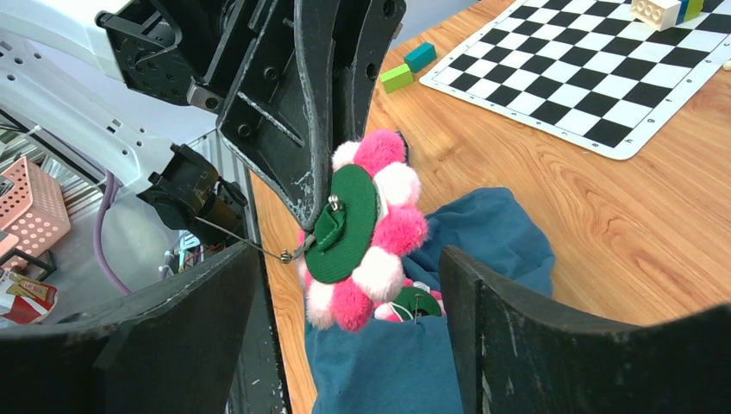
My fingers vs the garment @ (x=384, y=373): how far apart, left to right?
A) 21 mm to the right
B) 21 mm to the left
A)
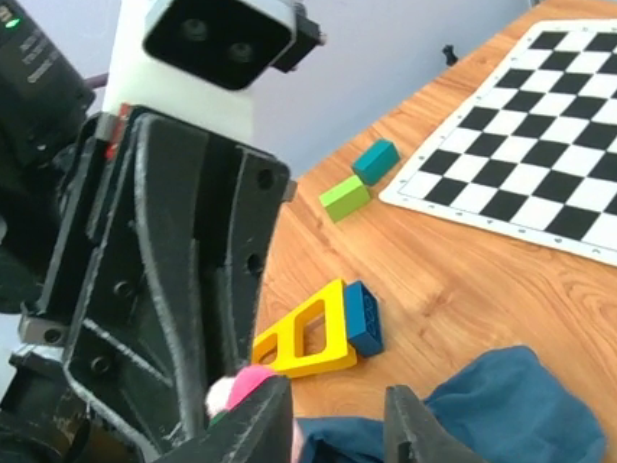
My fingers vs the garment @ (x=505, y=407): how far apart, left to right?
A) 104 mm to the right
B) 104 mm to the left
A)
